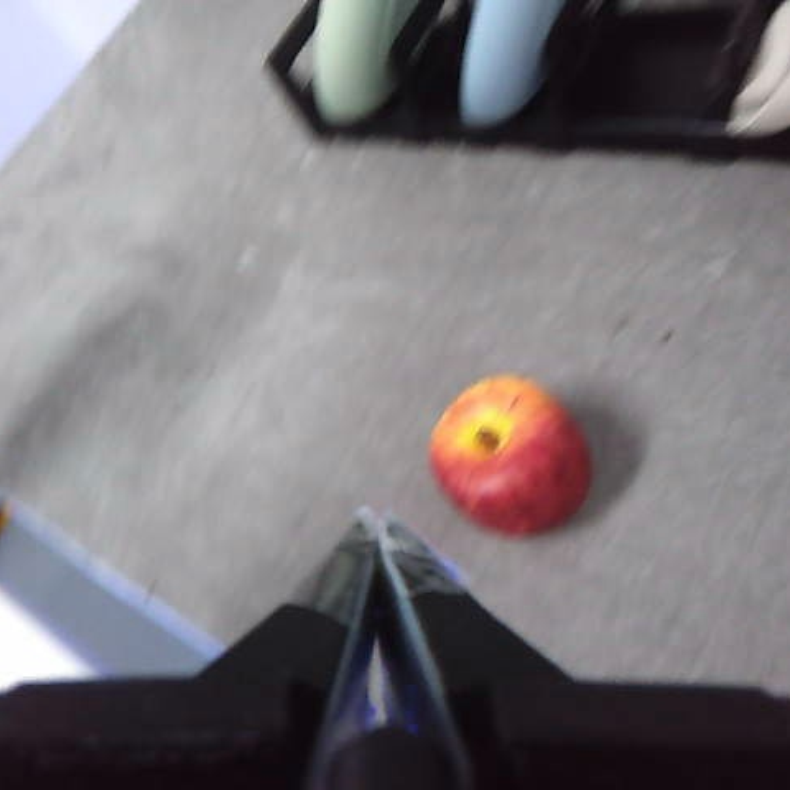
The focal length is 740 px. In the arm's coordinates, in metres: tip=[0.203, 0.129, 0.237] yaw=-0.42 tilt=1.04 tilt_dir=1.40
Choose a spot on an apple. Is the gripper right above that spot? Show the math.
Apple: at (512, 453)
Where the gripper would land: (587, 760)
Gap right in the image ≈ -0.003 m
Gap up in the image ≈ 0.110 m
Image right, in the arm's axes = (cos(yaw), sin(yaw)) = (cos(-0.42), sin(-0.42)) = (0.913, -0.408)
Image up, in the arm's axes = (-sin(yaw), cos(yaw)) = (0.408, 0.913)
Move = gap right * image right + gap up * image up = -0.003 * (0.913, -0.408) + 0.110 * (0.408, 0.913) = (0.042, 0.102) m
Target = tip + move = (0.203, 0.129) + (0.042, 0.102) = (0.245, 0.231) m
Length of the move = sqrt(0.042^2 + 0.102^2) = 0.110 m
Lined up (within 0.02 m)? 0.110 >= 0.02, so no
